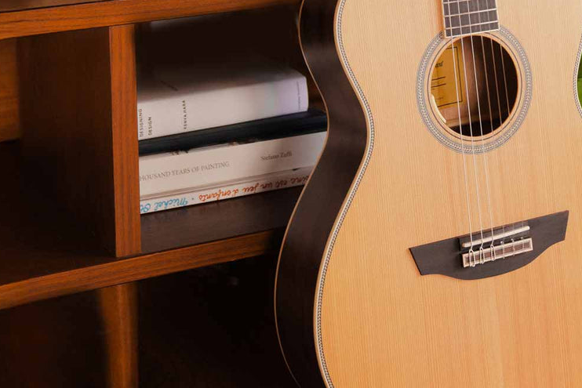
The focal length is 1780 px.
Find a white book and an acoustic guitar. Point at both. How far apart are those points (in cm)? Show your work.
White book: pixel (227, 162), depth ≈ 177.5 cm
Acoustic guitar: pixel (452, 106), depth ≈ 178.0 cm
Gap in the image plane ≈ 23.1 cm
Depth gap = 178.0 − 177.5 = 0.5 cm
Distance = √(gap in the image plane² + depth gap²) = √(23.1² + 0.5²) = 23.1 cm
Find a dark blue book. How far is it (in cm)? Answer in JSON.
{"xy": [238, 132], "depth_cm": 178.9}
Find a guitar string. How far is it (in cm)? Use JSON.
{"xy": [452, 49], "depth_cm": 177.3}
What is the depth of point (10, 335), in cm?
191.0
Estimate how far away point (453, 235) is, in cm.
165.7
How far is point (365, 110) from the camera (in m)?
1.63
